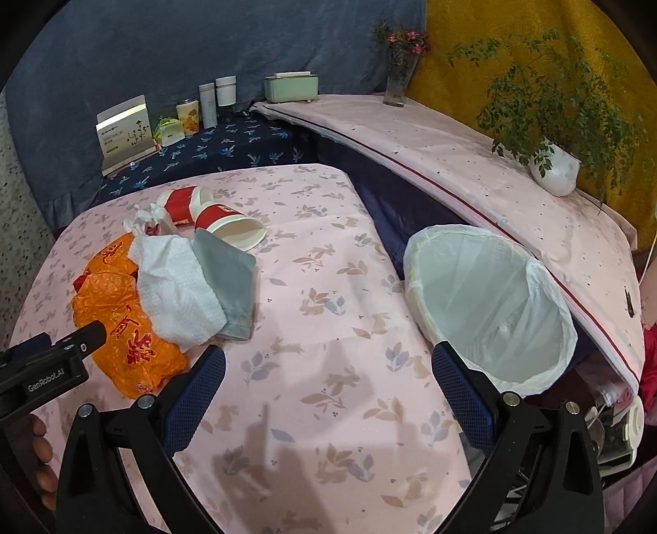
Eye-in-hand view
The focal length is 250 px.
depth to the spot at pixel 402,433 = 170 mm
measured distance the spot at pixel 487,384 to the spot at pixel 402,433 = 132 mm
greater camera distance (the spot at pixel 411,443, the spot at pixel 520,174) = The spot at pixel 520,174
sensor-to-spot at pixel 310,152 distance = 802 mm
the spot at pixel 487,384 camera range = 72 mm
